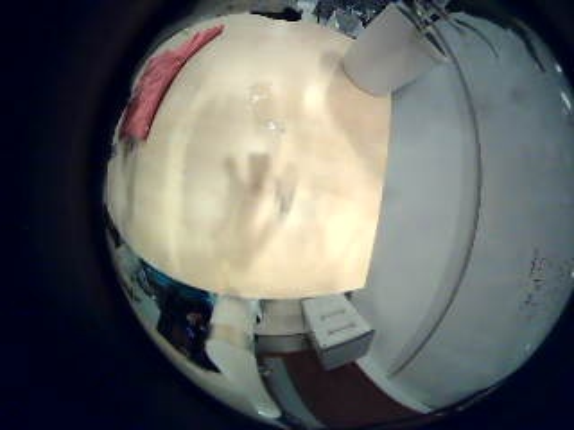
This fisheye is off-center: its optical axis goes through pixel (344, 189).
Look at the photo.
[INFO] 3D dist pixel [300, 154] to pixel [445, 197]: 671 mm
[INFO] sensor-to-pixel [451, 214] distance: 530 mm
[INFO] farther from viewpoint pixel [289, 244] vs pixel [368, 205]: pixel [368, 205]
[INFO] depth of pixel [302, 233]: 255 mm
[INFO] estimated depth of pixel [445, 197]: 564 mm
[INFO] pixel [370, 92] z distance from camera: 309 mm
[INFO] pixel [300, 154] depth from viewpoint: 249 mm
